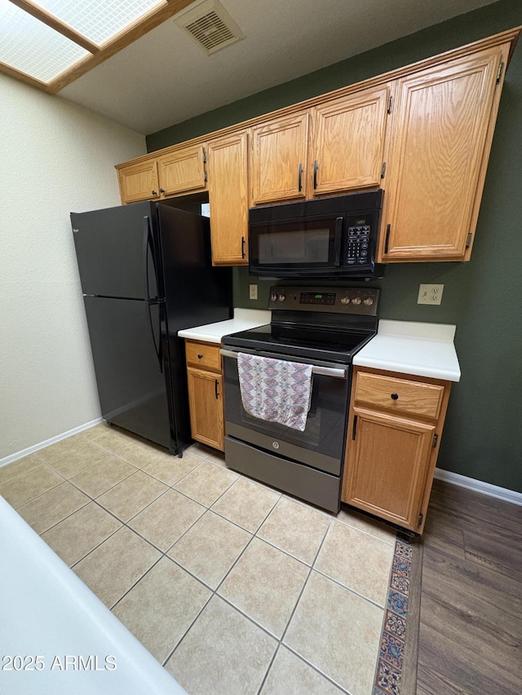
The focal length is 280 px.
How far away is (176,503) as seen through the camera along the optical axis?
1.65m

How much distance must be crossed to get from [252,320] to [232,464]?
3.54ft

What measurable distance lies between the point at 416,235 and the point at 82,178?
240 cm

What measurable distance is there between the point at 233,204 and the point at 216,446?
1.62 meters

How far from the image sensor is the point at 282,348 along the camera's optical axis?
146cm

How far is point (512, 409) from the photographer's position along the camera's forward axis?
62.4 inches

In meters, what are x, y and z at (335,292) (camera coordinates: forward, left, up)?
(1.82, -0.48, 0.36)

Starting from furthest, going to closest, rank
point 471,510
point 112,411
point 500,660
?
point 112,411, point 471,510, point 500,660

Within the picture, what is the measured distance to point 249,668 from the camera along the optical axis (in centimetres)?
97

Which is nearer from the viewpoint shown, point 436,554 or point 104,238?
point 436,554

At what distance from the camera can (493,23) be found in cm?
133

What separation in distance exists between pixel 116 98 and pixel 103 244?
1101mm

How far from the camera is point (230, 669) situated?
97 centimetres

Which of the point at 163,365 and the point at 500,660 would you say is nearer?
the point at 500,660

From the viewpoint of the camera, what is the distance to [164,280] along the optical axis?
1.76 meters

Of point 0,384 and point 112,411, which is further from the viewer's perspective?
point 112,411

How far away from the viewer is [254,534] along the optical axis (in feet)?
4.75

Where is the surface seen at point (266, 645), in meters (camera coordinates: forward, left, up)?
(1.03, -0.02, -1.09)

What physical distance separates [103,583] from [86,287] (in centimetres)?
185

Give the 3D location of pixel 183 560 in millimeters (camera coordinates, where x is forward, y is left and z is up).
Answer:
(1320, 364, -997)

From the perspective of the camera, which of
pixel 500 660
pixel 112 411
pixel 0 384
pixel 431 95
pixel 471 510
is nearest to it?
pixel 500 660

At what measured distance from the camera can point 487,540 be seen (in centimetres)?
143

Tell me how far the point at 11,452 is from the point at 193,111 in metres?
2.88
